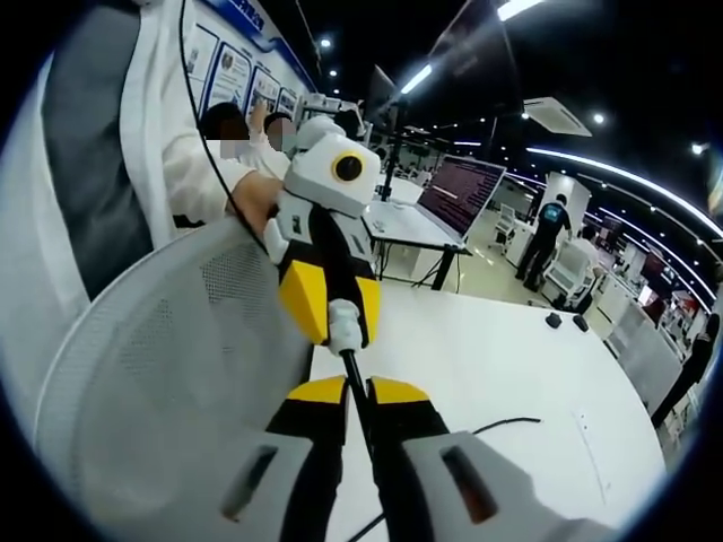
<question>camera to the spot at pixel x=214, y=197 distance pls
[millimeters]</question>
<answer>238 mm</answer>
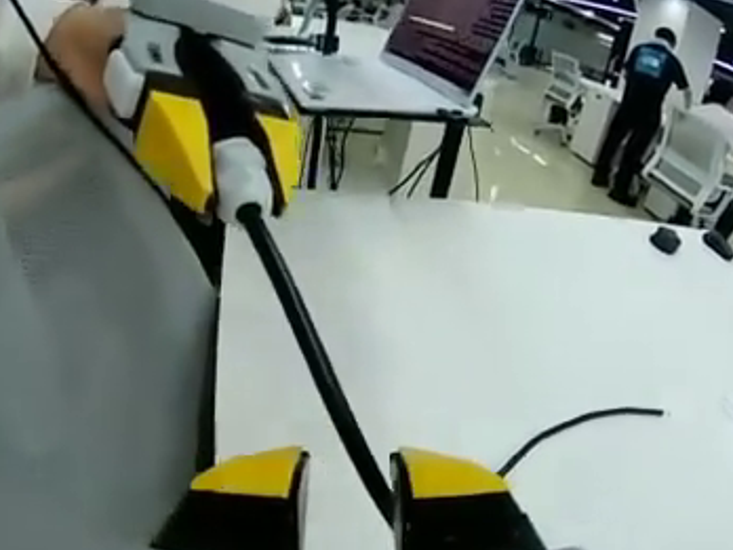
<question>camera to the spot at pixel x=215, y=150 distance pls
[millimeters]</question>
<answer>147 mm</answer>
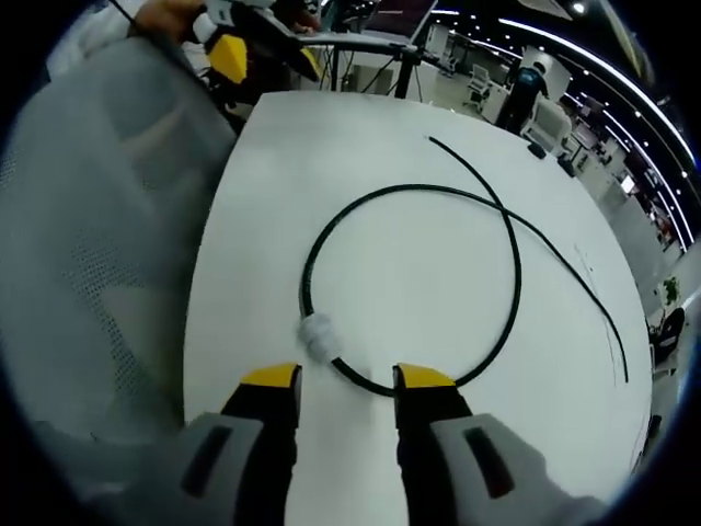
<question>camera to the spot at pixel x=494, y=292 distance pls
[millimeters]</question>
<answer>197 mm</answer>
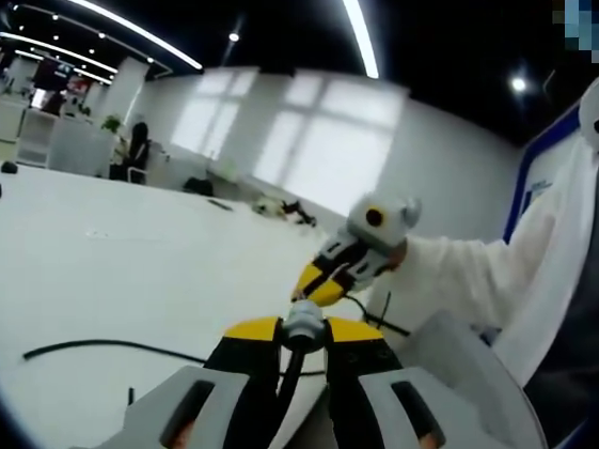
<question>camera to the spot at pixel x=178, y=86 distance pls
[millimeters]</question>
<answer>3481 mm</answer>
